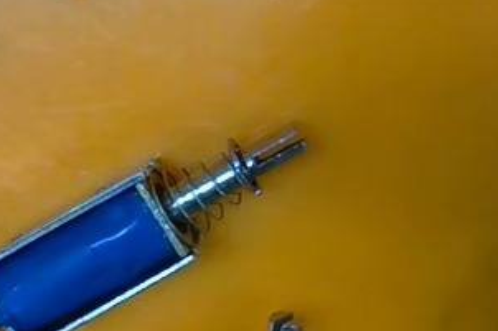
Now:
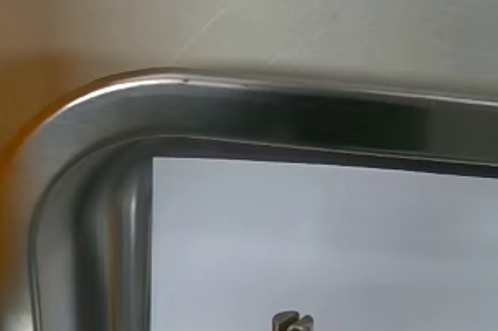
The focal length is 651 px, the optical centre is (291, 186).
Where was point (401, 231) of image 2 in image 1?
out of view
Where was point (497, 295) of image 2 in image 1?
out of view
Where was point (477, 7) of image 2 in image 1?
out of view
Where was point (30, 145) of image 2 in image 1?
out of view
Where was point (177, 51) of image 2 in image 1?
out of view
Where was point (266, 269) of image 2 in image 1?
out of view
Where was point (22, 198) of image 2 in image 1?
out of view
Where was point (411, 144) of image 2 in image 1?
out of view
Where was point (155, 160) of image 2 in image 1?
out of view
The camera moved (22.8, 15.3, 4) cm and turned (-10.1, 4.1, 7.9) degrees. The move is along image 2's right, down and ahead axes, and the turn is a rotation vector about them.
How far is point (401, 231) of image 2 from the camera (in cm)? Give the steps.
Match in image 1: out of view, so can't triangulate
Depth by eye ~ 15.8 cm
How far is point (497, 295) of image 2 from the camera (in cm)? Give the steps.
Match in image 1: out of view, so can't triangulate
Depth by eye ~ 16.7 cm
